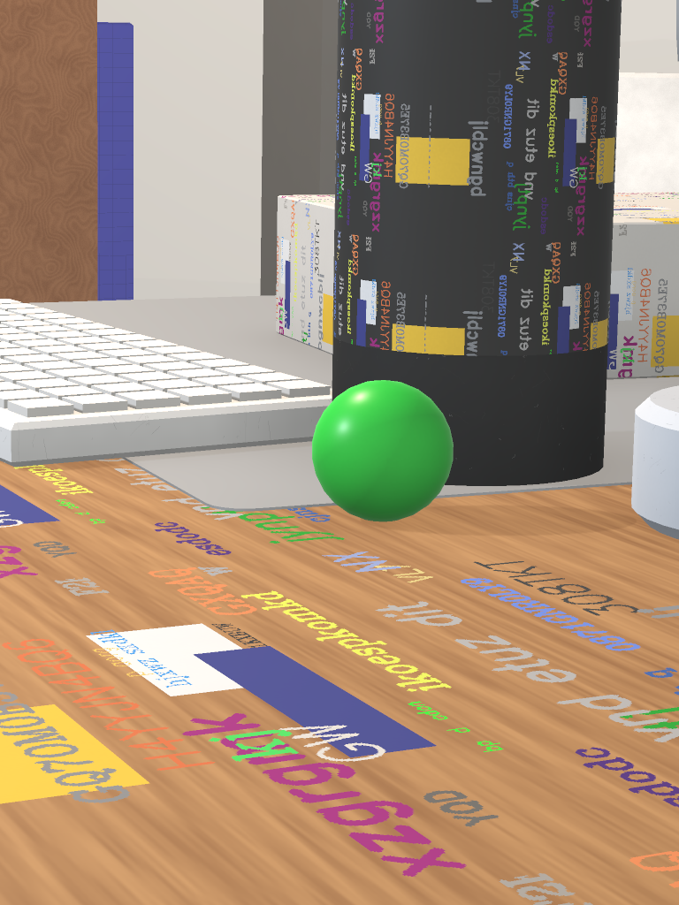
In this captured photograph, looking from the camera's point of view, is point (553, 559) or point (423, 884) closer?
point (423, 884)

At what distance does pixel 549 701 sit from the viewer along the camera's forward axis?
46.4 cm

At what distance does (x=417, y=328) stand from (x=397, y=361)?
13mm

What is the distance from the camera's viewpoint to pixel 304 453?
73.3cm

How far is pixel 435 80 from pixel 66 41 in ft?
7.376

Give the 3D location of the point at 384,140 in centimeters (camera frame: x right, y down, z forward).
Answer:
(1.3, -9.4, 67.6)

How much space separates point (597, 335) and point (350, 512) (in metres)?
0.116

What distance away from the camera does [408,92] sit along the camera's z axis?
0.669 metres

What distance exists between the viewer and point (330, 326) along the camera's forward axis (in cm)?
96.3

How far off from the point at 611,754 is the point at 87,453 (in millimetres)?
316

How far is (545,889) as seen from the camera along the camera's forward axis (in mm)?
361

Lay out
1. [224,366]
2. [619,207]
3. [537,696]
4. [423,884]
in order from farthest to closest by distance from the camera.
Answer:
[619,207] → [224,366] → [537,696] → [423,884]

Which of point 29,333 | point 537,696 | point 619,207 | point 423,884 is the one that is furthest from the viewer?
point 619,207

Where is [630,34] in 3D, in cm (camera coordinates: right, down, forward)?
(53.4, -76.7, 412.3)

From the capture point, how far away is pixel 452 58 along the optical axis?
26.06 inches

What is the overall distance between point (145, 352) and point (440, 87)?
0.214m

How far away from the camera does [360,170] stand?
0.686m

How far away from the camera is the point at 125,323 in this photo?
1.060 m

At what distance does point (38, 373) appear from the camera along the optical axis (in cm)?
78.2

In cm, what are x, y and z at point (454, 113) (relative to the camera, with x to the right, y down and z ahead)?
(3.4, -10.0, 66.5)

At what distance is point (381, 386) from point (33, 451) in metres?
0.134

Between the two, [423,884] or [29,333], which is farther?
[29,333]

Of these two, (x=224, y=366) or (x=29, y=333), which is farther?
(x=29, y=333)
